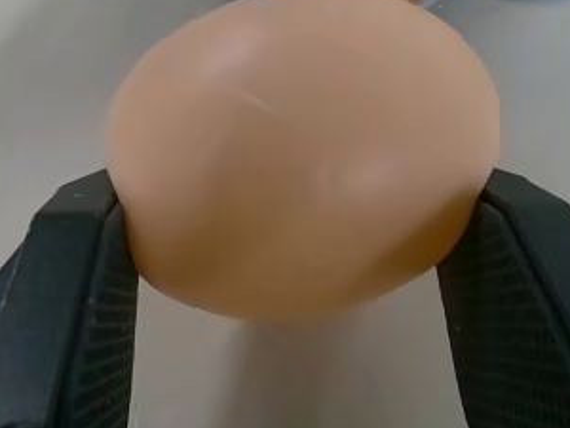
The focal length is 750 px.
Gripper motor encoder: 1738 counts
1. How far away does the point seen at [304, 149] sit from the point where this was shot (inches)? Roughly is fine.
It's roughly 3 in from the lens.
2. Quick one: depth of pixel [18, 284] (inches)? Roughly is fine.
Its depth is about 3 in.
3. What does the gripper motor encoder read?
1738 counts
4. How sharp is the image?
The image is somewhat soft and blurry, with little fine detail.
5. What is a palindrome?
A palindrome is a word or phrase that reads the same forwards and backwards.
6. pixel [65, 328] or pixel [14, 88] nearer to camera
Pixel [65, 328] is the nearer one.
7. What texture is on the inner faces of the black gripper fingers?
Fine horizontal ridges
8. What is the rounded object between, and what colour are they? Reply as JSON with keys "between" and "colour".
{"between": "gripper fingers", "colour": "black"}
